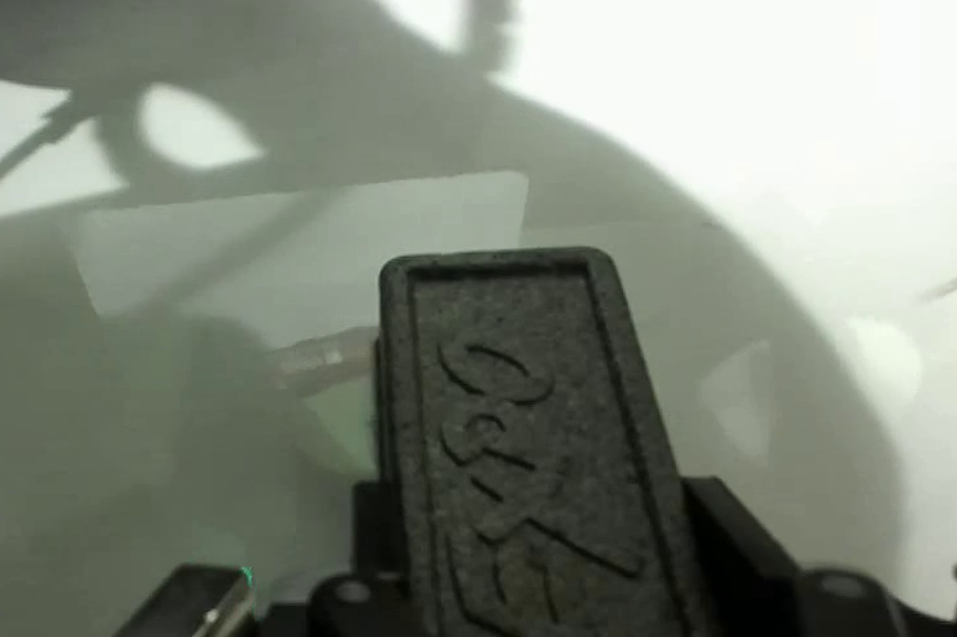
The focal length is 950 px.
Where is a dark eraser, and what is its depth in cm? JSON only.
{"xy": [529, 404], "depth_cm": 16.9}
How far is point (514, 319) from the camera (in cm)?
18.2
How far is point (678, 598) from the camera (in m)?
0.14
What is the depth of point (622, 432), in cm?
16.4
